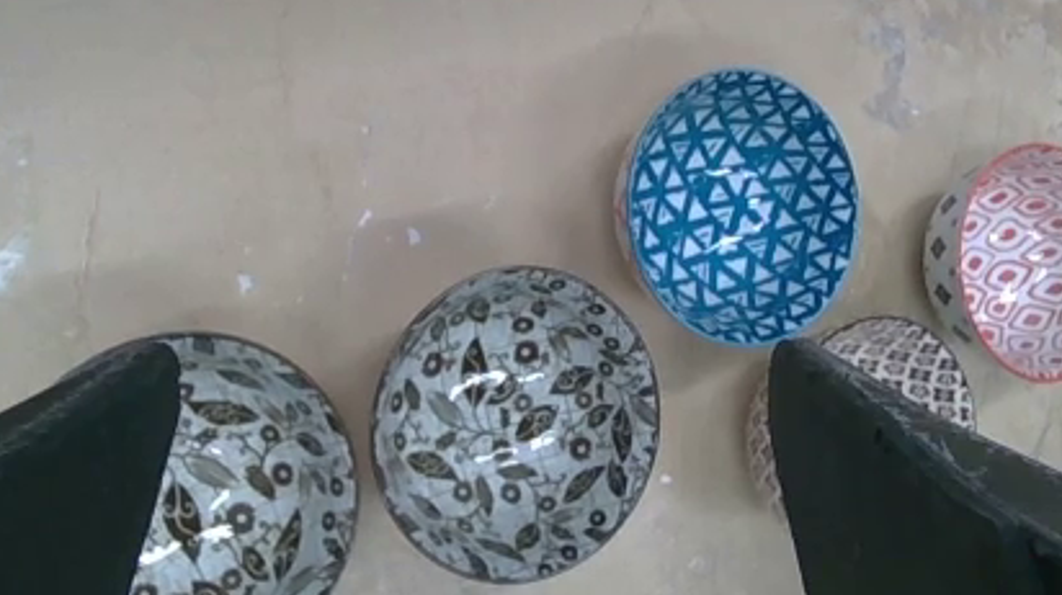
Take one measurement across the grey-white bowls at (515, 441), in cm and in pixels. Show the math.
Real span ≈ 11.7 cm
Opposite edges: (515, 266), (515, 583)
Span in the image = 583 - 266 = 317 px
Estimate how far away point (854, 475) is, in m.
0.111
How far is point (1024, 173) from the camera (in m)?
0.517
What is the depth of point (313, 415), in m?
0.348
